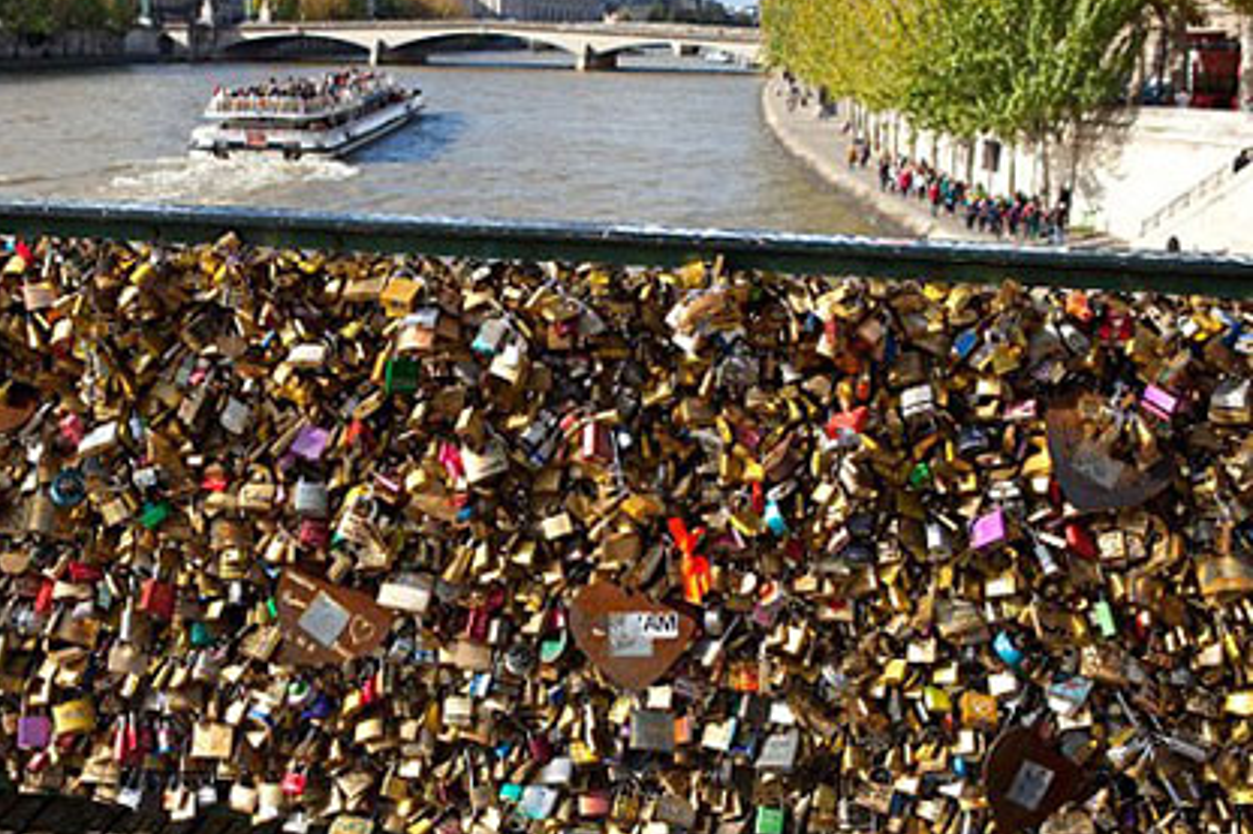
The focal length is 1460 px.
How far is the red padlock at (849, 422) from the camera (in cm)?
273.8
